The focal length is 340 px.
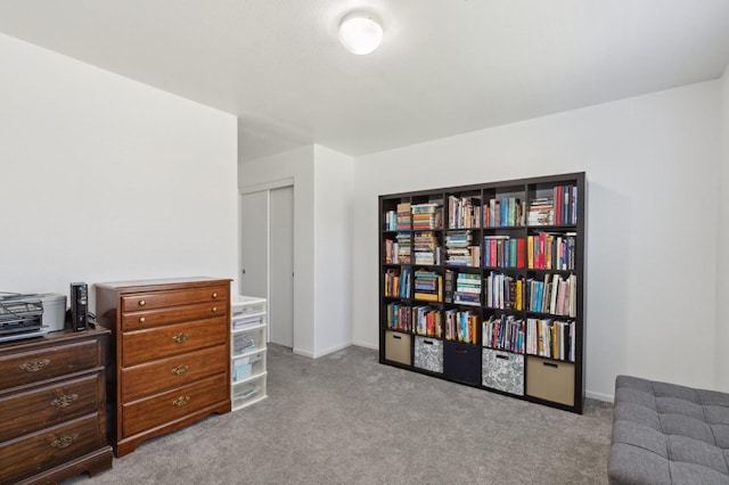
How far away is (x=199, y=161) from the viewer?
2.90 m

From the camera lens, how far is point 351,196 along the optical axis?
14.7ft

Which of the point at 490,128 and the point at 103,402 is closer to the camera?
the point at 103,402

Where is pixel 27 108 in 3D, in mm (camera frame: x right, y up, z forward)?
(-2039, 811, 2086)

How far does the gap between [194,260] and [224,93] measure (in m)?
1.36

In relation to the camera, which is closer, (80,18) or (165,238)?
(80,18)

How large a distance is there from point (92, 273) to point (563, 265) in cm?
342

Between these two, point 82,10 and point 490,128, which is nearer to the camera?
point 82,10

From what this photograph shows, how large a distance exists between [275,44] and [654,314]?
332 cm

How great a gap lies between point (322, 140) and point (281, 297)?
2.04 meters

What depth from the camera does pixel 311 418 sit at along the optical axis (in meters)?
2.52

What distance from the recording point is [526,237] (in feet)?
9.45

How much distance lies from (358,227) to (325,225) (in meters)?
0.51

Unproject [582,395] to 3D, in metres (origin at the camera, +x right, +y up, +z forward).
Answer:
(1.66, -1.16, 2.62)

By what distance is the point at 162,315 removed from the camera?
224cm

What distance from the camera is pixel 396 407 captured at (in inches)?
107

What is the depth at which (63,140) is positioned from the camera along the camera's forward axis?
221 centimetres

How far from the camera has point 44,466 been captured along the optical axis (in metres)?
1.73

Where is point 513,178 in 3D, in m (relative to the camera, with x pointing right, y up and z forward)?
(1.42, 0.62, 3.30)

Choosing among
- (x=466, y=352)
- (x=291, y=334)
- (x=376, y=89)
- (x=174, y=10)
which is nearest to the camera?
(x=174, y=10)

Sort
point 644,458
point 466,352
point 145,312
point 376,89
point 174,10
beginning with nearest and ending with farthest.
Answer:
1. point 644,458
2. point 174,10
3. point 145,312
4. point 376,89
5. point 466,352

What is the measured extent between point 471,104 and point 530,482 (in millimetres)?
2645

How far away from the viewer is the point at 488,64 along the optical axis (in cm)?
225
